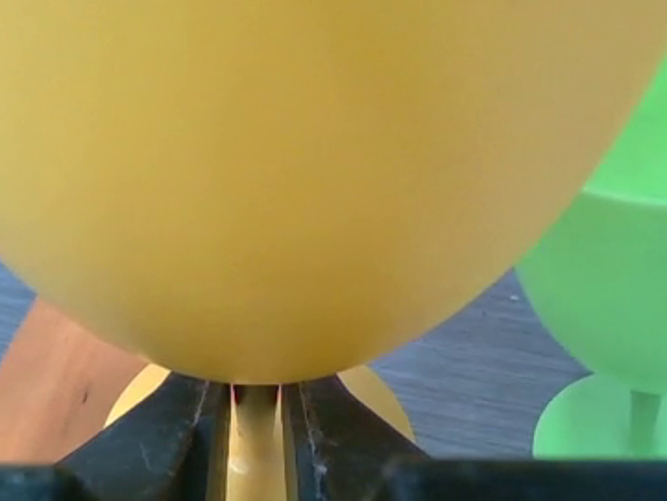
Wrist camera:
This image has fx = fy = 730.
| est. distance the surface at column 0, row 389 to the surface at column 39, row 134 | 33.3 cm |
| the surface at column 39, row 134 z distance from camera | 6.0 cm |
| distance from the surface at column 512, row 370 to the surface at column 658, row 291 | 16.1 cm |
